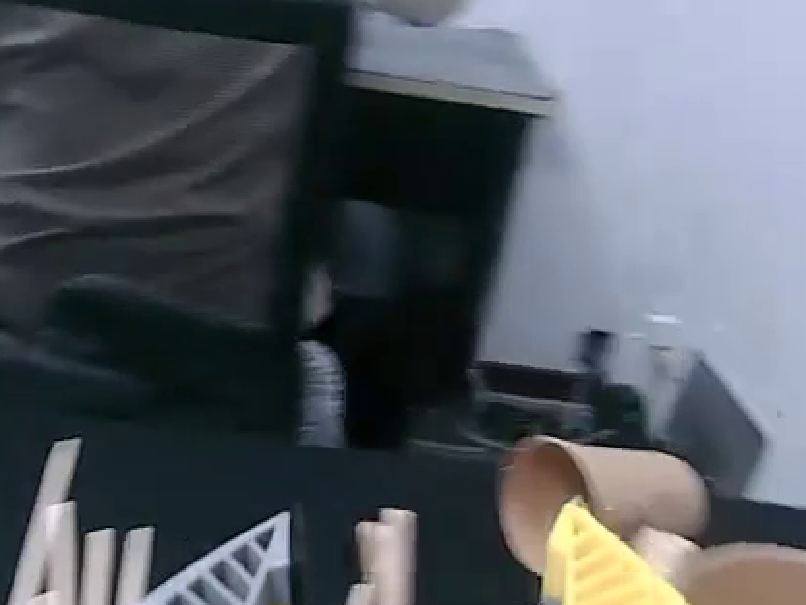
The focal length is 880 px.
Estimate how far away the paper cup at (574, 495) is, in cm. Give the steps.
Physical span ≈ 10.5 cm
Opposite edges: (500, 513), (690, 468)
Apparent span = √((690 - 500)² + (513 - 468)²) = 195 px
Depth = focal length × physical span / apparent span = 880 × 10.5 / 195 = 47.4 cm
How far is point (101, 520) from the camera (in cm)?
44.4
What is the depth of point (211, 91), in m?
0.635
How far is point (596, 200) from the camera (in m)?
1.580
